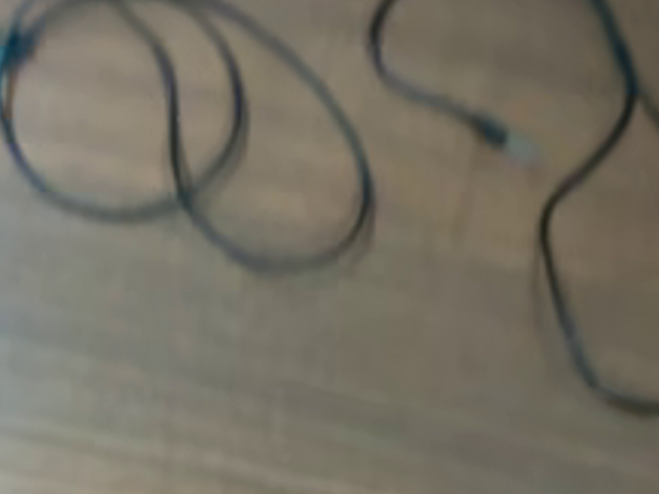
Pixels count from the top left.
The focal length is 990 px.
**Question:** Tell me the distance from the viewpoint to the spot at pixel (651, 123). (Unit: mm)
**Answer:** The spot at pixel (651, 123) sits about 512 mm away.

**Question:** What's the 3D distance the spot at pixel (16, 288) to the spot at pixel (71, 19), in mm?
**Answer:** It's about 139 mm.

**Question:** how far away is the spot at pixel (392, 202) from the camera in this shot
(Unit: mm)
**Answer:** Maybe 482 mm.

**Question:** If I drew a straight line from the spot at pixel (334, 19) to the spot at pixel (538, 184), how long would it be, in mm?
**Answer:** Estimated: 131 mm.

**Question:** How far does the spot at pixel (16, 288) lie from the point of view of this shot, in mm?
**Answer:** The depth is 447 mm.

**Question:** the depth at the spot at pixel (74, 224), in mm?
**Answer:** Roughly 460 mm.

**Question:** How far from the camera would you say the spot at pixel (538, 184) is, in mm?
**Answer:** Estimated at 494 mm.

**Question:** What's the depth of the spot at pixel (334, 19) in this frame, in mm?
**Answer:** Roughly 510 mm.

